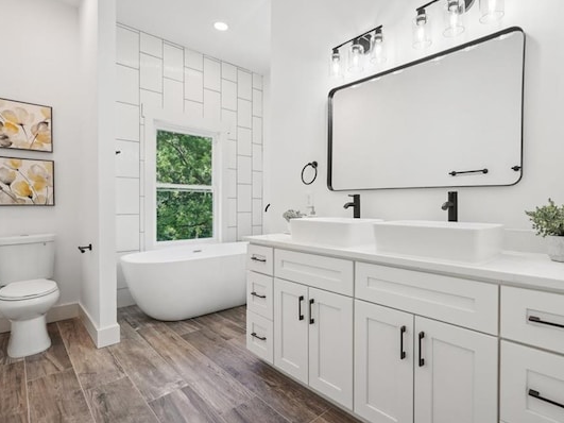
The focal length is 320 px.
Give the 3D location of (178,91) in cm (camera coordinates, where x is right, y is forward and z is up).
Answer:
(-119, 375, 139)

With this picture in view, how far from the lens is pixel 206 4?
296 centimetres

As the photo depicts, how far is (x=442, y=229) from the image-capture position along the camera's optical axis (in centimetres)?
122

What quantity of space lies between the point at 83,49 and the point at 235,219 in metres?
2.35

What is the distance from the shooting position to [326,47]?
2.32m

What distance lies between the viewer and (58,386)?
198 centimetres

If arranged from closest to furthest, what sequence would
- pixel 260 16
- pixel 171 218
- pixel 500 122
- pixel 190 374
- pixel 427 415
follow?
pixel 427 415 → pixel 500 122 → pixel 190 374 → pixel 260 16 → pixel 171 218

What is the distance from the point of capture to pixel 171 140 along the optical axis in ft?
12.6

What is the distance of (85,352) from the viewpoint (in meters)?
2.40

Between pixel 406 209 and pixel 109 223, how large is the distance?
2.17m

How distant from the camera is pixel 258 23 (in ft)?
10.6

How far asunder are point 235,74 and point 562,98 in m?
3.70

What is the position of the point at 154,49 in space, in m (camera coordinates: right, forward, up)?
(-1.39, 3.55, 1.78)

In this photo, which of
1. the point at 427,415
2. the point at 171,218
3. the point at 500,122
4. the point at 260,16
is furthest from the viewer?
the point at 171,218

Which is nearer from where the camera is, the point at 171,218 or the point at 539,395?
the point at 539,395

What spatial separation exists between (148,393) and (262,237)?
1102 millimetres

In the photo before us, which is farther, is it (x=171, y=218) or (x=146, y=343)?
(x=171, y=218)

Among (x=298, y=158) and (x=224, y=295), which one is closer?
(x=298, y=158)

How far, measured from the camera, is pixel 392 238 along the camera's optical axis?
4.61 ft

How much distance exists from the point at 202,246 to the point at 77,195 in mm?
1364

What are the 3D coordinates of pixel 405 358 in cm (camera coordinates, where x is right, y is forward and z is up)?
(52, 129, -61)

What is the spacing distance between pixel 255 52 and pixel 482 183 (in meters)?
3.24

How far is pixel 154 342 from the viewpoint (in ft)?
8.34
